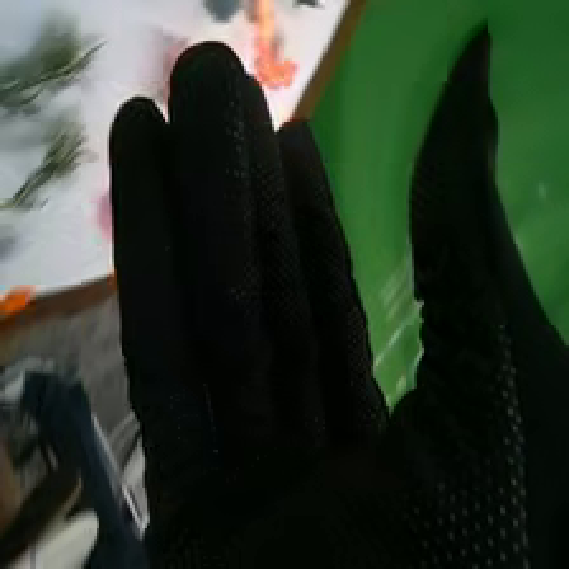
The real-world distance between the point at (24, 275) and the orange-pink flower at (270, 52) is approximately twenty-six centimetres.
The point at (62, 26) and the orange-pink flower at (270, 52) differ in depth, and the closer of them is the point at (62, 26).
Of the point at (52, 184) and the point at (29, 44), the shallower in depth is the point at (29, 44).
